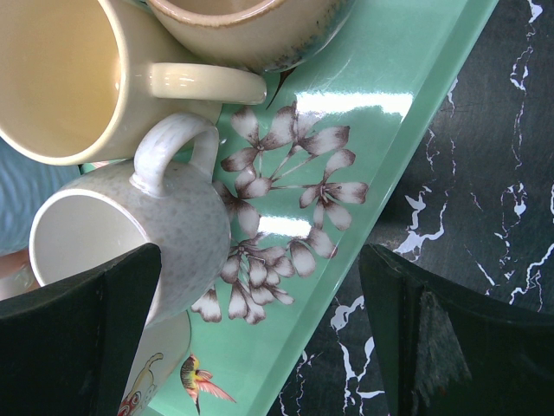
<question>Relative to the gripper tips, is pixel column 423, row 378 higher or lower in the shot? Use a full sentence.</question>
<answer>In the shot, pixel column 423, row 378 appears lower than the gripper tips.</answer>
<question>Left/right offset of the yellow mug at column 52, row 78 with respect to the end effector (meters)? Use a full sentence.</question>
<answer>The side-to-side move that centers the gripper on the yellow mug at column 52, row 78 is 0.111 m left.</answer>
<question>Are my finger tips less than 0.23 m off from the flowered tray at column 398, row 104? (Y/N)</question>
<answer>Y</answer>
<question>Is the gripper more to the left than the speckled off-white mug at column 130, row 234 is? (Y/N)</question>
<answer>N</answer>
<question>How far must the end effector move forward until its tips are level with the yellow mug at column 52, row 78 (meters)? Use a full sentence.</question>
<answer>To be level with the yellow mug at column 52, row 78, the gripper must still advance 0.089 m.</answer>
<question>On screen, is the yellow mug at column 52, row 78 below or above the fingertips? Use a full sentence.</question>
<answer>The yellow mug at column 52, row 78 appears above the fingertips in the shot.</answer>
